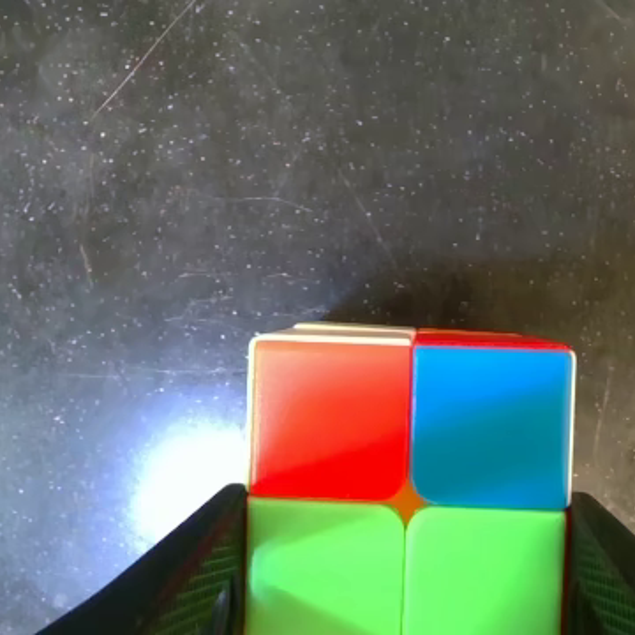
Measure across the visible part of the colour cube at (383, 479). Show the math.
Physical span ≈ 4.6 cm
Edge pixels: (251, 478), (568, 482)
Span in the image = sqrt((568 - 251)^2 + (482 - 478)^2) = 317 px
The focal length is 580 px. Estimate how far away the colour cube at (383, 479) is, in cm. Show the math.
Distance from the camera = focal length * physical span / span in the image = 580 * 4.6 / 317 = 8.4 cm
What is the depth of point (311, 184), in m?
0.138
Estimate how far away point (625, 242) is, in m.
0.138
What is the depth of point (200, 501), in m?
0.140
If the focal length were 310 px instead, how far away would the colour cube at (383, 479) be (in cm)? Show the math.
Distance from the camera = focal length * physical span / span in the image = 310 * 4.6 / 317 = 4.5 cm
